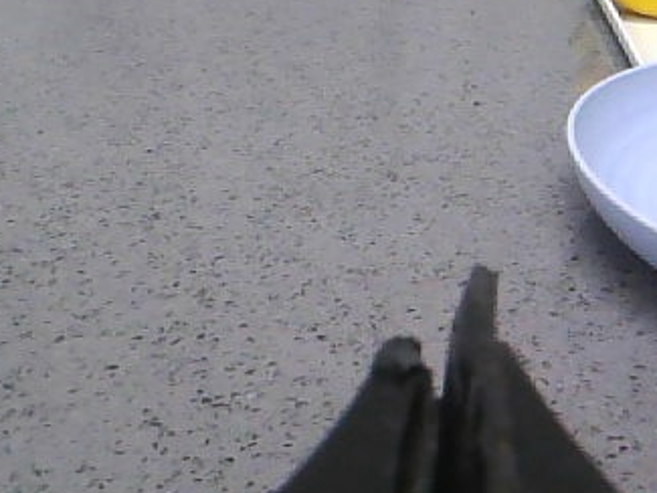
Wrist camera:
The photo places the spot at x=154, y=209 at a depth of 352 millimeters.
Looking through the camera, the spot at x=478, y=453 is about 95 millimeters away.
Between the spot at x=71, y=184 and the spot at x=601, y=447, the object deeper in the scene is the spot at x=71, y=184.
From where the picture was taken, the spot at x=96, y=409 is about 254 millimeters away.
